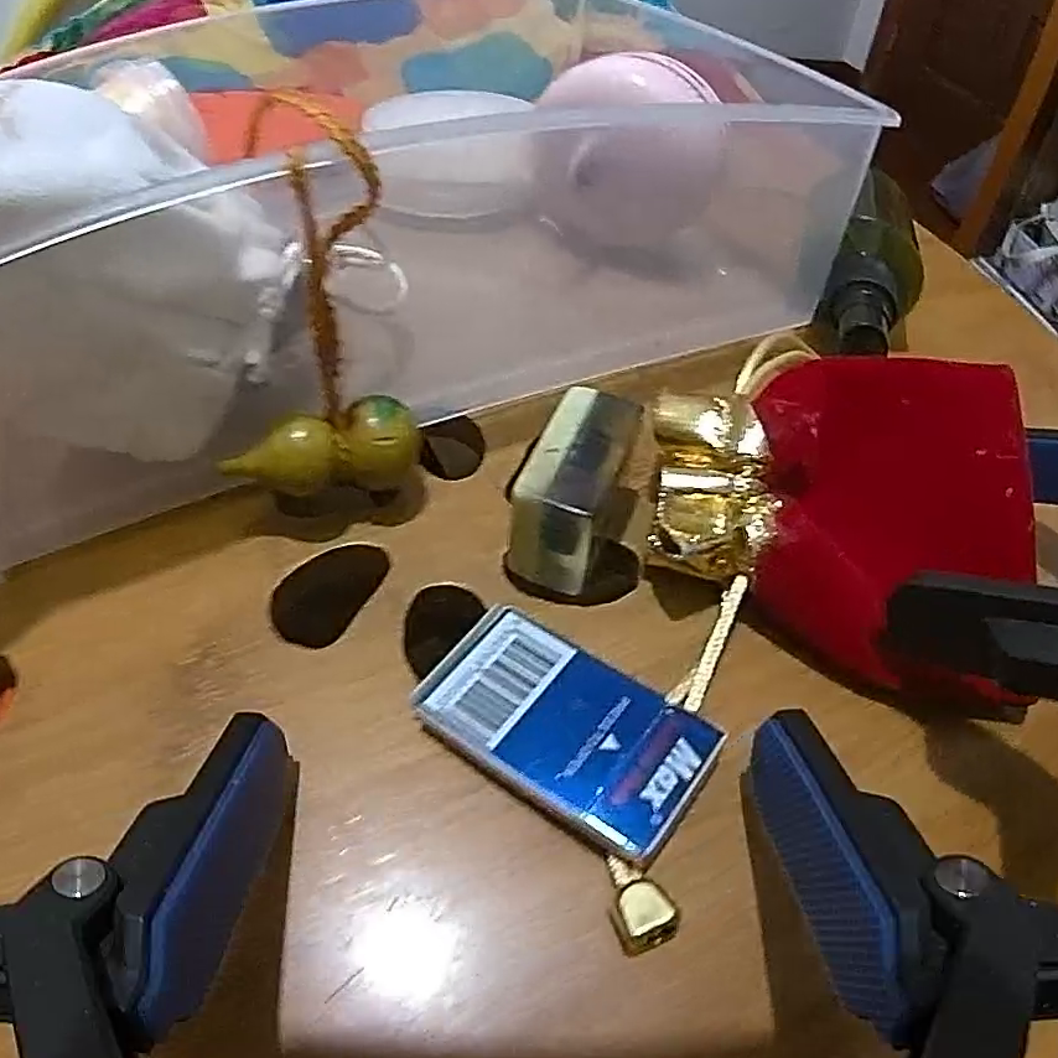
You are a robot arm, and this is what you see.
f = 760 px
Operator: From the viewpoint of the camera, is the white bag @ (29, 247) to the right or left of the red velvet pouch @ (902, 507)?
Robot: Left.
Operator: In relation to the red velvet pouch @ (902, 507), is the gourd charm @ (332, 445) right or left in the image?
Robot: Left.
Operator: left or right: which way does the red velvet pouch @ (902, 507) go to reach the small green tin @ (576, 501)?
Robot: Left.
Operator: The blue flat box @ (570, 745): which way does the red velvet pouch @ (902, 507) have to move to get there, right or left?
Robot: Left.
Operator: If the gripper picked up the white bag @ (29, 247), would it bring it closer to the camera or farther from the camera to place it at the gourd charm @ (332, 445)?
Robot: Farther.
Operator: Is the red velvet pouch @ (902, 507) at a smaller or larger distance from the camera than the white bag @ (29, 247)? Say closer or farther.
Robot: Farther.
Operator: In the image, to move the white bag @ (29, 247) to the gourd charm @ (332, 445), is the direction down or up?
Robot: Down.
